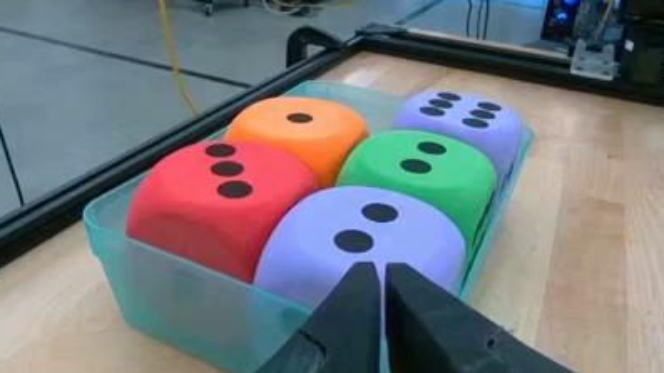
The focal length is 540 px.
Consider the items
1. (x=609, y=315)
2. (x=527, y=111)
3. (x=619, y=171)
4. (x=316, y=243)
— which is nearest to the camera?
(x=316, y=243)

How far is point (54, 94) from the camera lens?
2842 millimetres

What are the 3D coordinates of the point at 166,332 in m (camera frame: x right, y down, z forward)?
(-0.086, 0.075, 0.279)

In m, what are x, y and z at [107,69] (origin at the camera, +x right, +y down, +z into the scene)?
(-1.337, -0.698, 3.215)

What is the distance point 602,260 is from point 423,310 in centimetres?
33.9

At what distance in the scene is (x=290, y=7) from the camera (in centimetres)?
483.1

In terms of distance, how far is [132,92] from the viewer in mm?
2935

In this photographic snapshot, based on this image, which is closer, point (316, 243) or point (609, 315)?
point (316, 243)

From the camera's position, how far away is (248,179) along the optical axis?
0.908 feet

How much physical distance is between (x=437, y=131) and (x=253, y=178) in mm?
131

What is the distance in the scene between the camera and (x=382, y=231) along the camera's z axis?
0.242m

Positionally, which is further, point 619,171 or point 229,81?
point 229,81

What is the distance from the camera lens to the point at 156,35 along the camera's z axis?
385.3 cm

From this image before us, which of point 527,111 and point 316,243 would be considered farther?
point 527,111

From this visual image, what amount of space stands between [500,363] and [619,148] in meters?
0.546

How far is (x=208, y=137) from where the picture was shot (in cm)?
48.5

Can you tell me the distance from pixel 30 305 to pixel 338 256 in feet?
0.625

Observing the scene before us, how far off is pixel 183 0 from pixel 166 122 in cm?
267.2

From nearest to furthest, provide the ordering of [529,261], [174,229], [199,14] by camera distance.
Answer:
1. [174,229]
2. [529,261]
3. [199,14]

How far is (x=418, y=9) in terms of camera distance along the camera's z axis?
4847 mm

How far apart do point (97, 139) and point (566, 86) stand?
7.260ft

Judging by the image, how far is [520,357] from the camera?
2.65 inches

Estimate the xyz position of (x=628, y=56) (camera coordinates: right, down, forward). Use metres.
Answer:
(0.362, -0.160, 0.660)
